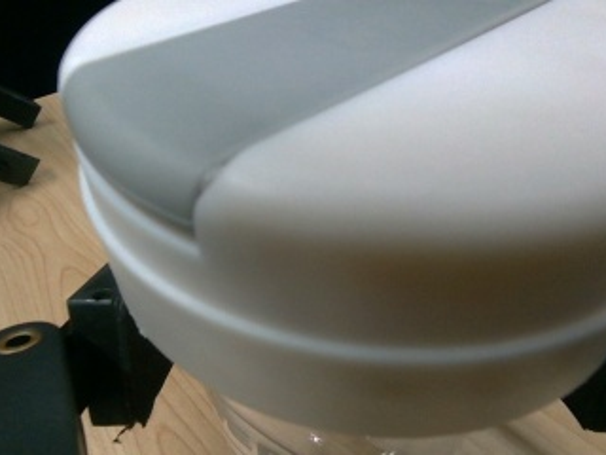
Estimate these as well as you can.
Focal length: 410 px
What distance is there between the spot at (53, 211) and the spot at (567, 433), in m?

0.306 m.

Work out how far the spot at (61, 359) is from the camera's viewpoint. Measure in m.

0.061 m.

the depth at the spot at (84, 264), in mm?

236 mm.

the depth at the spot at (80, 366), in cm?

7.2 cm.

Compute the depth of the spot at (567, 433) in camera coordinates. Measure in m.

0.159 m.

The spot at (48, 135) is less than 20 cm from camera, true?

No.

